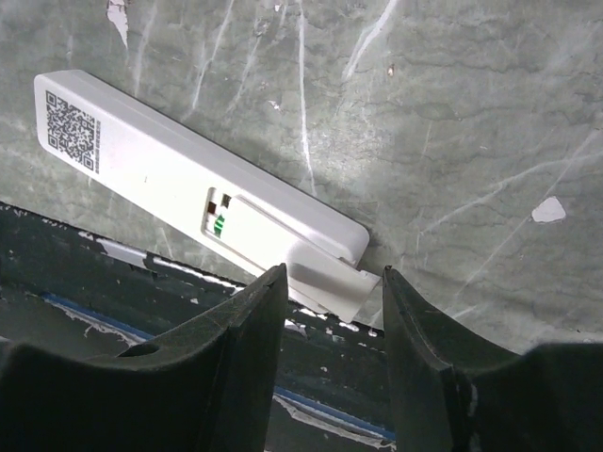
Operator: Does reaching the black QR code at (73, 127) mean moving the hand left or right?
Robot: The black QR code at (73, 127)? left.
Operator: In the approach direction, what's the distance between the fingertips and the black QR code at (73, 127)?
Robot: About 54 millimetres.
